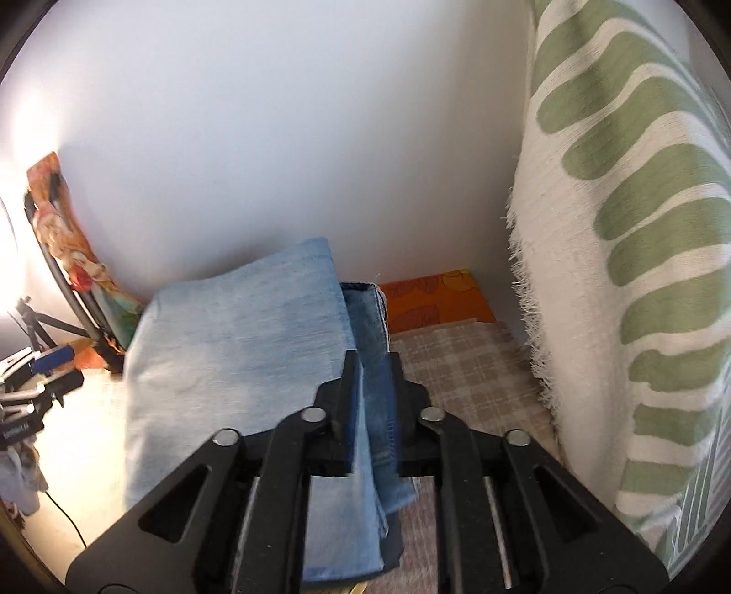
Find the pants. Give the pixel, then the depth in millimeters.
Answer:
(238, 347), 212 millimeters

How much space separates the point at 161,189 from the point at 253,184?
10.7 cm

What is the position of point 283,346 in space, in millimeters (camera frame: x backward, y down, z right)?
(-202, 39, -62)

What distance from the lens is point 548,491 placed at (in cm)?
4.9

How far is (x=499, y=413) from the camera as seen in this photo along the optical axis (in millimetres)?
250

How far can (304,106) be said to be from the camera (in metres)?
0.211

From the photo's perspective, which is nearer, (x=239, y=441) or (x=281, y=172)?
(x=239, y=441)

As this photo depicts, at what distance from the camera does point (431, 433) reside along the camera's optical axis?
2.92 inches

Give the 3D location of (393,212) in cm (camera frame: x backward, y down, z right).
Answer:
(-31.9, -9.5, 3.1)

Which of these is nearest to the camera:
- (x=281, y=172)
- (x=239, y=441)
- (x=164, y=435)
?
(x=239, y=441)

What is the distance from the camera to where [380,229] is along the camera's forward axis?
1.091 feet

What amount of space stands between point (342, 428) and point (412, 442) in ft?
0.068

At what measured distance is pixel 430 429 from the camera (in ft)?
0.244

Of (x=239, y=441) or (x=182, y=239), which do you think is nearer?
(x=239, y=441)

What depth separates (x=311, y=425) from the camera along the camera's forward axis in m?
0.075

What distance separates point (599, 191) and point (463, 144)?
161 mm

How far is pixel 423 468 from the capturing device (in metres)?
0.067

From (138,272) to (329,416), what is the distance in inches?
14.65
